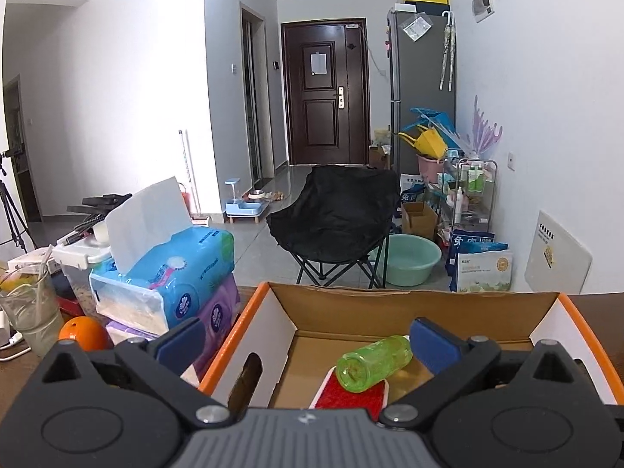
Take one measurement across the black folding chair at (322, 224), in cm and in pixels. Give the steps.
Real size ≈ 53.6 cm
Opposite edges: (266, 221), (390, 229)
Apparent size = √((390 - 266)² + (229 - 221)²) = 124 px
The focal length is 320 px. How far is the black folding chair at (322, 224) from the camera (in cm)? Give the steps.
Depth = focal length × real size / apparent size = 320 × 53.6 / 124 = 138.3 cm
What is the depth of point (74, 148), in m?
2.62
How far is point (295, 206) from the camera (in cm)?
151.7
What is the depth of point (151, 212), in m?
0.28
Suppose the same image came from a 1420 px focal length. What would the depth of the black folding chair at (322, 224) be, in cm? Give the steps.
Depth = focal length × real size / apparent size = 1420 × 53.6 / 124 = 613.8 cm
